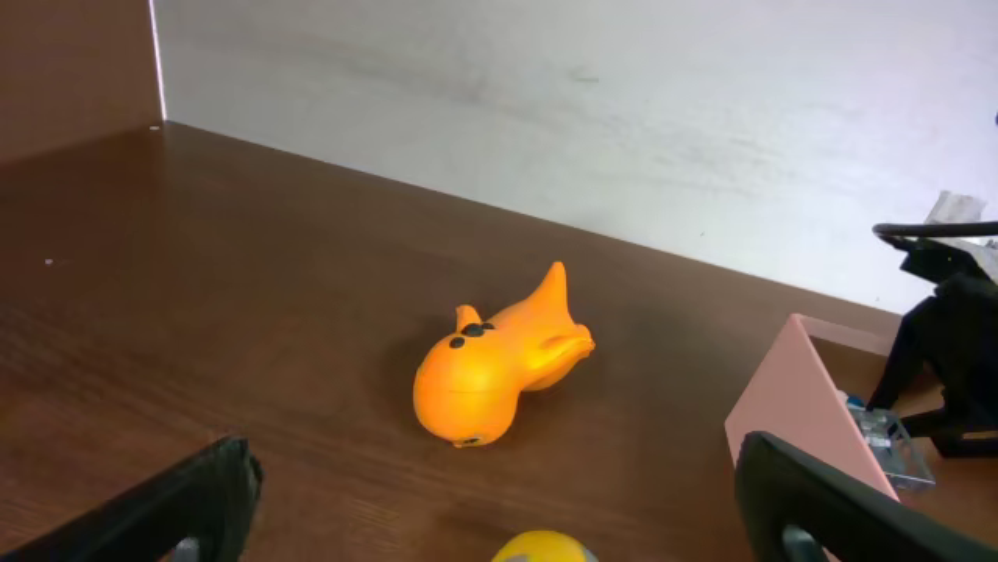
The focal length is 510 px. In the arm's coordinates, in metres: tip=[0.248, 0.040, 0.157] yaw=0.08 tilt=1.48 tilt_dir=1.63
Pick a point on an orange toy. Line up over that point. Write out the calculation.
Orange toy: pixel (507, 356)
Spot straight below the gripper: below the picture
Error right in the picture ≈ 0.027 m
Error up in the picture ≈ 0.168 m
Picture right, in the arm's axes = (cos(yaw), sin(yaw)) = (cos(0.08), sin(0.08)) = (0.997, 0.080)
Picture up, in the arm's axes = (-sin(yaw), cos(yaw)) = (-0.080, 0.997)
Move = error right · picture right + error up · picture up = 0.027 · (0.997, 0.080) + 0.168 · (-0.080, 0.997) = (0.013, 0.170) m
Target = tip + move = (0.248, 0.040) + (0.013, 0.170) = (0.261, 0.210) m
Length of the move = √(0.013² + 0.170²) = 0.170 m
Lined up already (within 0.02 m)? 0.170 ≥ 0.02, so no
